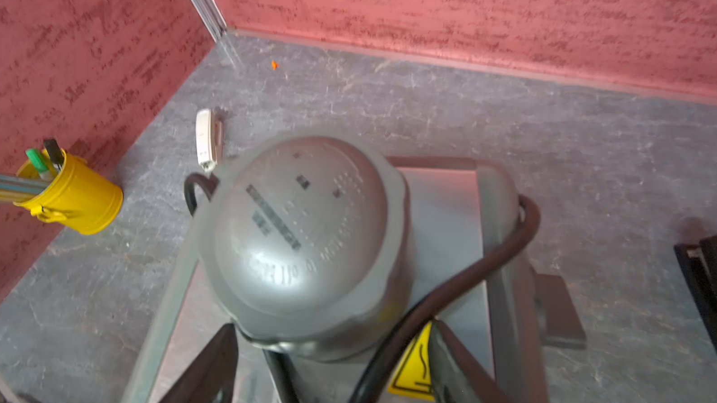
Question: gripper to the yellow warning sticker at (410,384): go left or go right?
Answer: Right.

